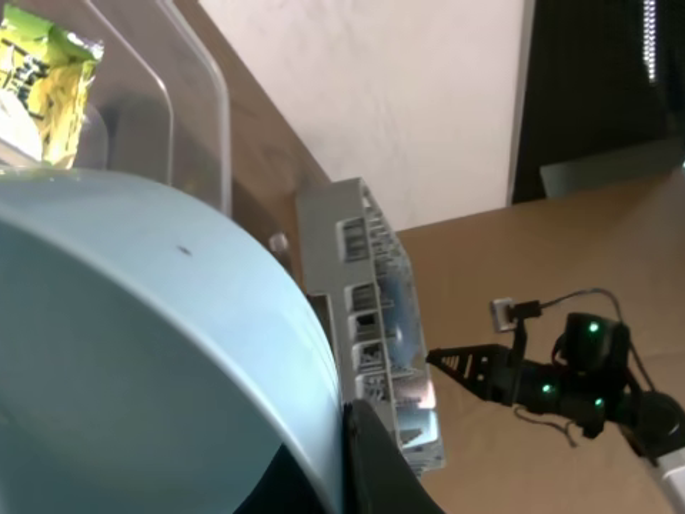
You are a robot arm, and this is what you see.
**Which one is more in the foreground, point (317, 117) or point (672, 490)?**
point (672, 490)

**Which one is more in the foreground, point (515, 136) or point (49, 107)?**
point (49, 107)

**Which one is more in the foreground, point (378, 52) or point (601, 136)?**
point (378, 52)

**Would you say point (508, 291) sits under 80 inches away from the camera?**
yes

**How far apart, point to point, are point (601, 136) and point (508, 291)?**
15.5 inches

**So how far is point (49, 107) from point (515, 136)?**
32.6 inches

